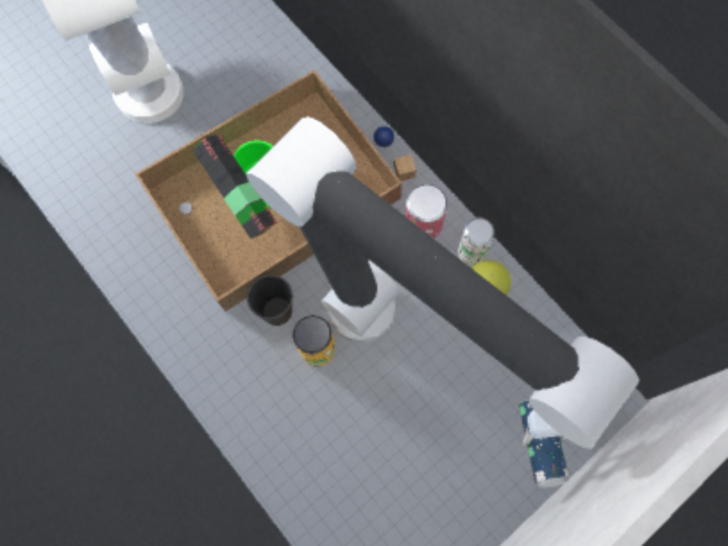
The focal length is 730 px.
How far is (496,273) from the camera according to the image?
1.317 meters

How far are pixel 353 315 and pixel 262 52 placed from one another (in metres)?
0.654

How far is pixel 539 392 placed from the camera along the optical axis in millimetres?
897

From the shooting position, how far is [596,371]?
876 mm

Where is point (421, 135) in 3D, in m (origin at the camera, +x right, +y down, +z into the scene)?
(0.182, -0.438, 2.310)

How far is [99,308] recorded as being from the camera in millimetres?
2162

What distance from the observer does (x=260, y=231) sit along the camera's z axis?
1.338m

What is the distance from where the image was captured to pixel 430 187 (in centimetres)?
133.2

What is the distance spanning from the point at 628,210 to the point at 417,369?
0.665 metres

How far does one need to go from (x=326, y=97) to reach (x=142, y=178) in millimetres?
390

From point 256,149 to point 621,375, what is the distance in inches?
32.80

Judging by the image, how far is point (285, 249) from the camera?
141.5 centimetres

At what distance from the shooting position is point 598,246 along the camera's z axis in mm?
1873

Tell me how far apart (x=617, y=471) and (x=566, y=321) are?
395 mm

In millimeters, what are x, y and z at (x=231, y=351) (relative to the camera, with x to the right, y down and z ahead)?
(-241, 143, 1361)

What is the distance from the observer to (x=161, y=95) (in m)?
1.484

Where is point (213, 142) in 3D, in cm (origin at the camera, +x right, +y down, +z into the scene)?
(-27.2, -23.7, 134.1)
